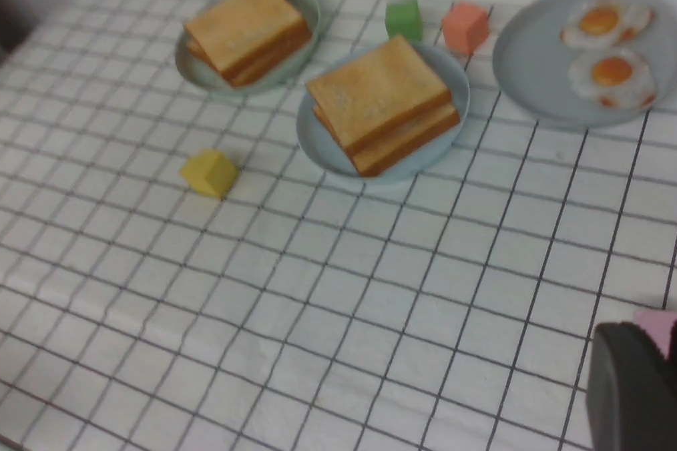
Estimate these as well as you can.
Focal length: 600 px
Between the pink cube at (465, 21) and the top slice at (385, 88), which one has the shorter length in reality?
A: the pink cube B: the top slice
Answer:
A
what move in the camera's directions, left/right, up/down and forward/back, gets the top slice at (385, 88) to where the pink cube at (465, 21) is?
A: 8.4 cm right, 8.0 cm up and 4.0 cm forward B: 8.4 cm left, 8.0 cm down and 4.0 cm forward C: 8.4 cm left, 8.0 cm up and 4.0 cm forward D: 8.4 cm right, 8.0 cm down and 4.0 cm forward
Answer:
A
